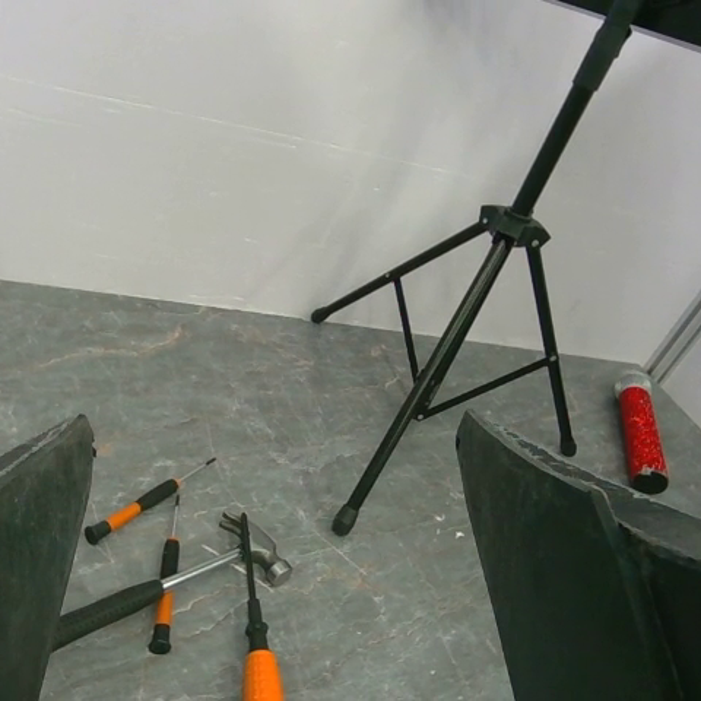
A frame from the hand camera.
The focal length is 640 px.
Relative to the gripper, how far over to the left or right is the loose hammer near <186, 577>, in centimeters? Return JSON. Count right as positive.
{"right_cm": -7.3}
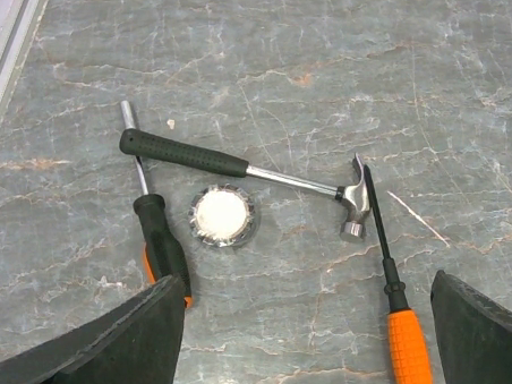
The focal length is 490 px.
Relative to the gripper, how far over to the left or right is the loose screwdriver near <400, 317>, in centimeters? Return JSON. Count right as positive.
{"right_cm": 6.4}
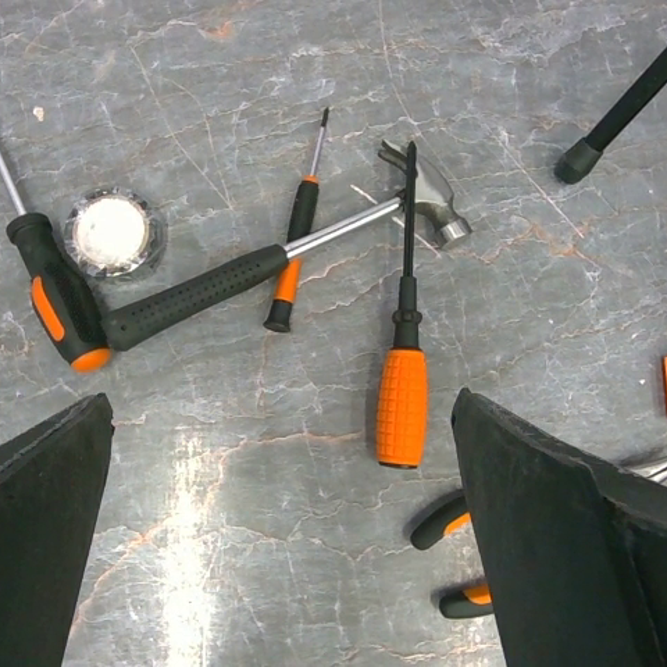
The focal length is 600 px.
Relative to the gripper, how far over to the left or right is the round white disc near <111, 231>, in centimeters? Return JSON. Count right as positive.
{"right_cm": -9.9}
